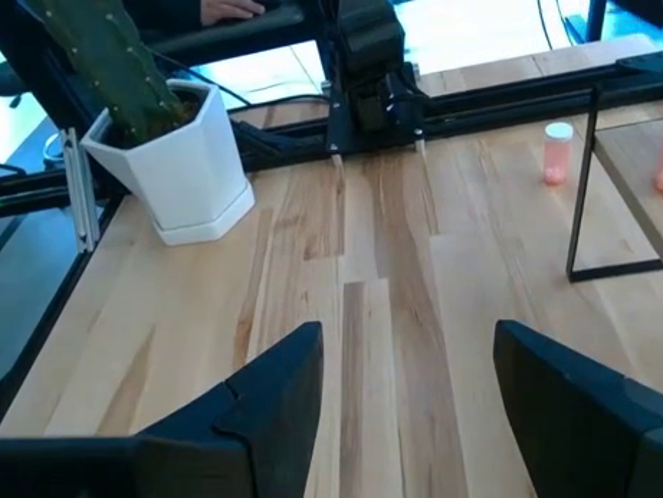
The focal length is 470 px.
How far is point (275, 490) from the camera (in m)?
0.07
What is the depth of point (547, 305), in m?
0.40
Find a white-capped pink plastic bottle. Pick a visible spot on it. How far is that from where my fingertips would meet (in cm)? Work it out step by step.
Where the fingertips would meet: at (416, 338), depth ≈ 10.9 cm
White-capped pink plastic bottle: at (558, 130), depth ≈ 47.1 cm
Forward = object depth − fingertip depth = 47.1 − 10.9 = 36.2 cm
Right of the fingertips ≈ 18.0 cm
Down from the fingertips ≈ -14.9 cm
Distance = √(forward² + right² + down²) = √(36.2² + 18.0² + (-14.9)²) = 43.1 cm
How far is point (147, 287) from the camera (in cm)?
50.8
